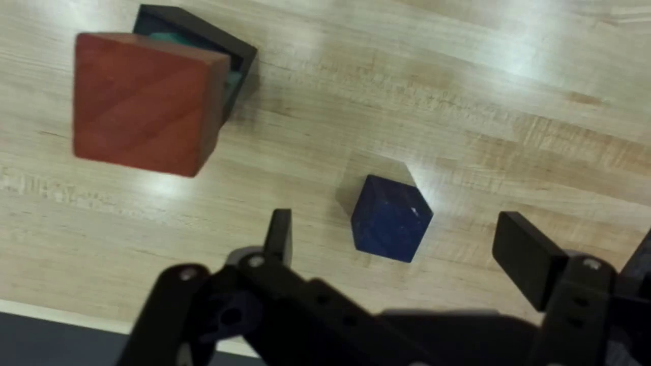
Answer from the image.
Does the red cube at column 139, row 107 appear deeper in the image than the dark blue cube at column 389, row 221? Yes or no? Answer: No.
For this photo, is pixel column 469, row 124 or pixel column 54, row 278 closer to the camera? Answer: Pixel column 469, row 124.
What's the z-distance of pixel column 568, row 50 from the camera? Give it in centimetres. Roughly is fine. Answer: 29 centimeters.
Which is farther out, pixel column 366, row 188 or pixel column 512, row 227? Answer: Pixel column 366, row 188.
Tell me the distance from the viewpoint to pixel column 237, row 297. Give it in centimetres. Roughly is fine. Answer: 11 centimeters.
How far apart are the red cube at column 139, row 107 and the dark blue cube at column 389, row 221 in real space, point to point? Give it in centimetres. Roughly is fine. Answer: 20 centimeters.
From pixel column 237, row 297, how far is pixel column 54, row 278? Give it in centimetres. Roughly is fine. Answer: 37 centimeters.
